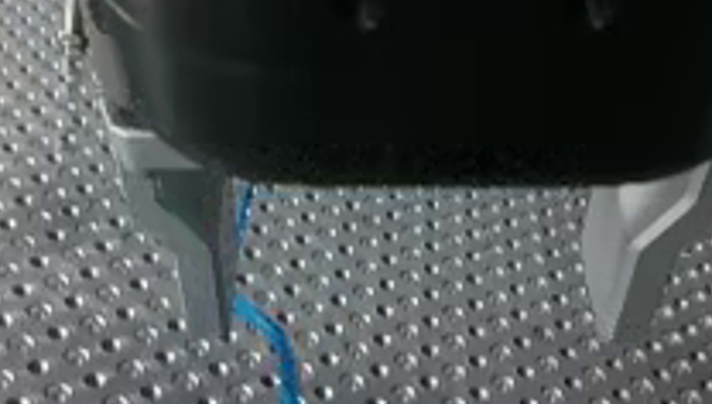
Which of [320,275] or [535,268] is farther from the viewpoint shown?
[535,268]

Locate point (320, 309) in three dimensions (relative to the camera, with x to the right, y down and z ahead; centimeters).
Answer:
(-1.5, 4.4, 42.6)

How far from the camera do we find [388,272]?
459mm

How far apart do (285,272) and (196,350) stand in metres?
0.07

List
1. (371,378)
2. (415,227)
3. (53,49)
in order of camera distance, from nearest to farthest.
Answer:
(371,378)
(415,227)
(53,49)

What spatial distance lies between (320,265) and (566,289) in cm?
11.7

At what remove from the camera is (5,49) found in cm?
56.2

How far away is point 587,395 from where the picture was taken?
0.42 m

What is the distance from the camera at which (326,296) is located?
434 millimetres

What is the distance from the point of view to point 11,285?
15.52 inches

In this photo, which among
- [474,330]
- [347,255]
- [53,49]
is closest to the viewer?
[474,330]

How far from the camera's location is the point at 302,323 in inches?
16.32

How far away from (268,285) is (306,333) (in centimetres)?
3.2

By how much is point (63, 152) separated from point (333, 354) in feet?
0.57

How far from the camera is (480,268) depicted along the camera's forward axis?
1.565 feet

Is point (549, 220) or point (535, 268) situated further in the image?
point (549, 220)

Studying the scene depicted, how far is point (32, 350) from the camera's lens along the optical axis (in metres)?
0.37

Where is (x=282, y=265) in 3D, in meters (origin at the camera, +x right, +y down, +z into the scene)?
(-0.032, 0.027, 0.447)

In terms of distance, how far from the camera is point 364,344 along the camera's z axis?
1.350 feet

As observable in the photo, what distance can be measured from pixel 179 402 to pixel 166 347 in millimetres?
29

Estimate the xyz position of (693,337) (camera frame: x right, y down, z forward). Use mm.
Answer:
(152, 61, 470)

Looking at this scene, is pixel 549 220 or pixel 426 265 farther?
pixel 549 220

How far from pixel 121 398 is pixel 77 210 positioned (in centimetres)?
11.9
